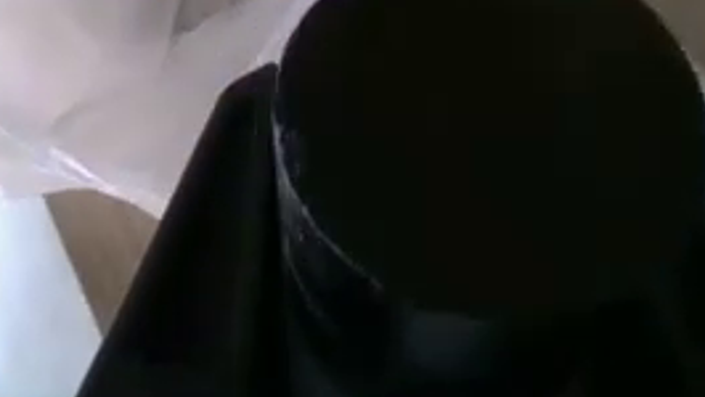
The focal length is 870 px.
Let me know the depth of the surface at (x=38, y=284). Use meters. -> The depth is 1.63 m.
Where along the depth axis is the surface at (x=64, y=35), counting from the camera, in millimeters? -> Roughly 311 mm from the viewpoint.
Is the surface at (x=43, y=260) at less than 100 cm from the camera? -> No
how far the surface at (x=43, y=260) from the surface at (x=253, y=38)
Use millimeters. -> I get 1460 mm.
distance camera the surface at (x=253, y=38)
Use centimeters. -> The depth is 28 cm.
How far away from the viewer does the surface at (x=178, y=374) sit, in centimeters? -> About 8 cm.
